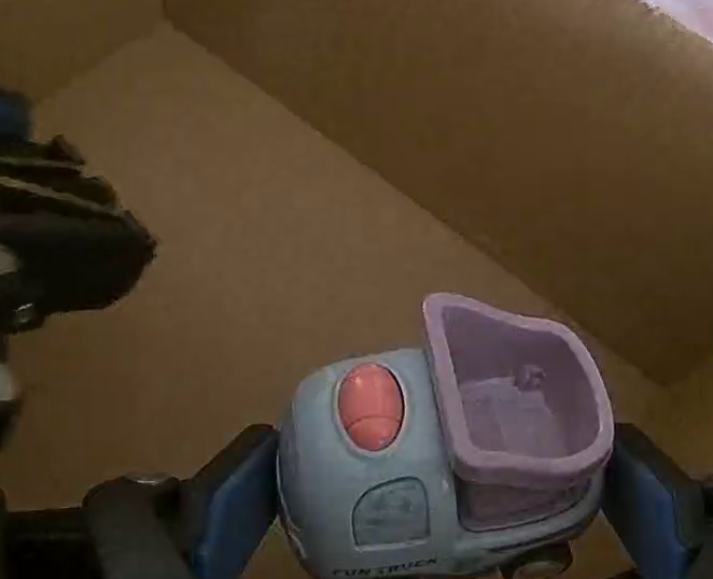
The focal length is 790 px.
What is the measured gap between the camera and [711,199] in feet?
0.66

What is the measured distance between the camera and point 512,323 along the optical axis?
0.13m

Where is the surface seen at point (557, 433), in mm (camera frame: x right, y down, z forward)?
(31, 23, 123)

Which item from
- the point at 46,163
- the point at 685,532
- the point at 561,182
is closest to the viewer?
the point at 685,532

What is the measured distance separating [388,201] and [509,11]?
0.290 feet

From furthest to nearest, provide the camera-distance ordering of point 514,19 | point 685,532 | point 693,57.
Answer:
point 514,19 > point 693,57 > point 685,532

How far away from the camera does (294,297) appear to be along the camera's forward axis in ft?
0.81

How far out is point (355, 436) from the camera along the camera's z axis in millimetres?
119

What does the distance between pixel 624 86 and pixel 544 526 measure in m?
0.13

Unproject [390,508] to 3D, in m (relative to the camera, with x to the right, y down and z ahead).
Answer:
(0.005, 0.033, 0.117)

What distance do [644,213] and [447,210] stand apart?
2.85 inches

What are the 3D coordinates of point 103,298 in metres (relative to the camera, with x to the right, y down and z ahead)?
(-0.049, 0.002, 0.150)

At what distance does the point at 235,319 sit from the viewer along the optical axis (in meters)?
0.24

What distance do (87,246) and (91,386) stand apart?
8.8 cm

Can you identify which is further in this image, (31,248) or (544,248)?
(544,248)

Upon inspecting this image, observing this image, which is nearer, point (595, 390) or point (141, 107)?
point (595, 390)

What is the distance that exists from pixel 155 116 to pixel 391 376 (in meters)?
0.18

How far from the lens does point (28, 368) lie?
21.6 centimetres

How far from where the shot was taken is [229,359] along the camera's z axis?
9.12 inches

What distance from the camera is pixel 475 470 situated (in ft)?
0.36

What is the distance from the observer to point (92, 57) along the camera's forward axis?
270 mm

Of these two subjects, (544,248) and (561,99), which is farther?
(544,248)
